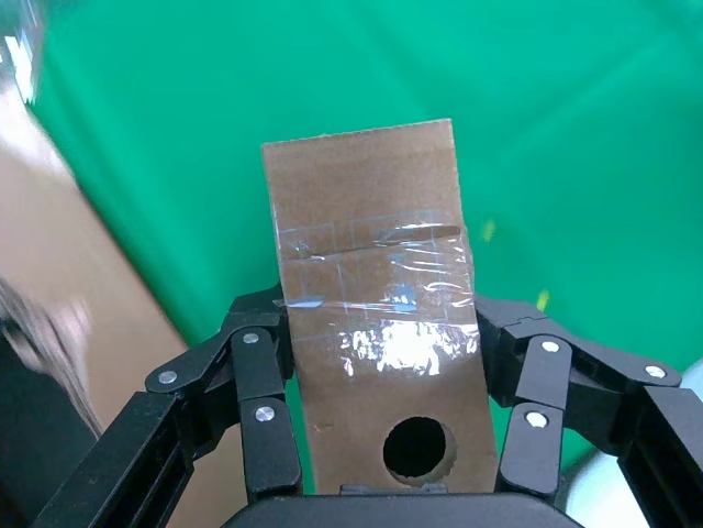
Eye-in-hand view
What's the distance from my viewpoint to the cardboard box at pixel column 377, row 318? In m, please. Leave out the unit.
0.13
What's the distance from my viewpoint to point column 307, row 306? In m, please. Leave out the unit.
0.13
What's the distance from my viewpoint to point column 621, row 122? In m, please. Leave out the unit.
0.47
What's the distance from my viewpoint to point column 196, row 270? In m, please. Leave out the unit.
0.42
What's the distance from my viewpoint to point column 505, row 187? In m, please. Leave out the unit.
0.46
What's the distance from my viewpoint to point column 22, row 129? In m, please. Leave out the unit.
0.39
